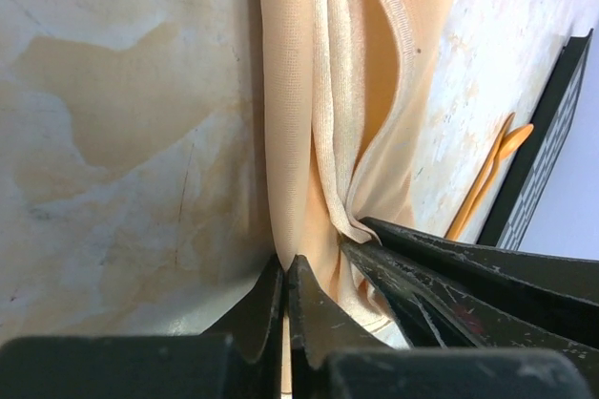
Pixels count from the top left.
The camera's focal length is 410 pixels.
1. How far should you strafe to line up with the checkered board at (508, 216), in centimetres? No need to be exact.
Around 25 centimetres to the right.
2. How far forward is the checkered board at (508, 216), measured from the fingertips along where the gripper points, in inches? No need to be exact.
Looks like 9 inches.
